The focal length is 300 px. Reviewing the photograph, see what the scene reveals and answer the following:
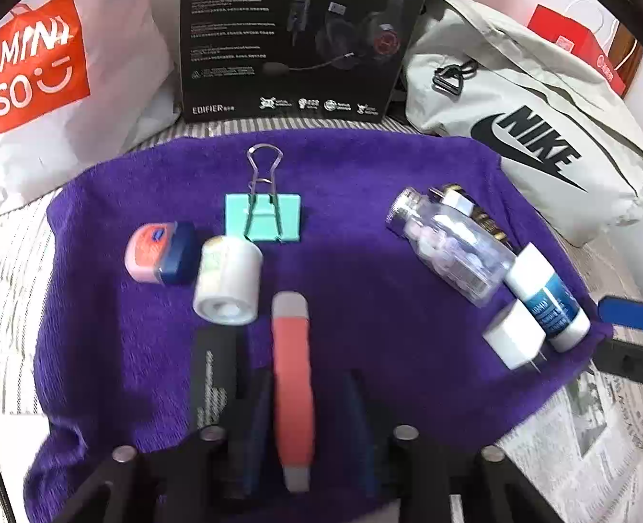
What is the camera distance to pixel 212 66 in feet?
0.680

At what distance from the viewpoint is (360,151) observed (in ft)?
0.694

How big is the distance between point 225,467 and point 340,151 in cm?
20.3

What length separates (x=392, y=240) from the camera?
188mm

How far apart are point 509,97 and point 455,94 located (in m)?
0.060

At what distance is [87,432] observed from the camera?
0.227 feet

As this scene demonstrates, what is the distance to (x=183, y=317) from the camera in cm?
13.2

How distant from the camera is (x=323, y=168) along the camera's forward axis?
0.682ft

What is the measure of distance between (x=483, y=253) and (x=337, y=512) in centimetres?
15.7

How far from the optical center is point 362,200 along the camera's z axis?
20.4 centimetres

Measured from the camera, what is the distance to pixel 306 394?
0.109 m

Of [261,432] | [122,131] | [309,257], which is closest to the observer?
[261,432]

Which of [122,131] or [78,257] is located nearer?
[78,257]

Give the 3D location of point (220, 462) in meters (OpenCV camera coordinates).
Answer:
(-0.028, 0.054, 0.063)

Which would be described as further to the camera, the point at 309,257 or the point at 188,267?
the point at 309,257

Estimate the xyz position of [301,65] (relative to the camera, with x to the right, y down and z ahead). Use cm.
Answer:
(-1.6, -18.5, 23.0)

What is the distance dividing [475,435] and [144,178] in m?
0.240

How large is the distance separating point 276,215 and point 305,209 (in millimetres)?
32

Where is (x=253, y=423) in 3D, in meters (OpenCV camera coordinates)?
(-0.021, 0.050, 0.079)

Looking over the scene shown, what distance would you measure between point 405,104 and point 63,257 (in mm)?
367

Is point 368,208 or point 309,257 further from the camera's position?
point 368,208

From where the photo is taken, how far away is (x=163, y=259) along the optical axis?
0.424 ft

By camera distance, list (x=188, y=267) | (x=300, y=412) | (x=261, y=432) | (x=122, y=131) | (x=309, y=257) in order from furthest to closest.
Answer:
(x=122, y=131), (x=309, y=257), (x=188, y=267), (x=300, y=412), (x=261, y=432)
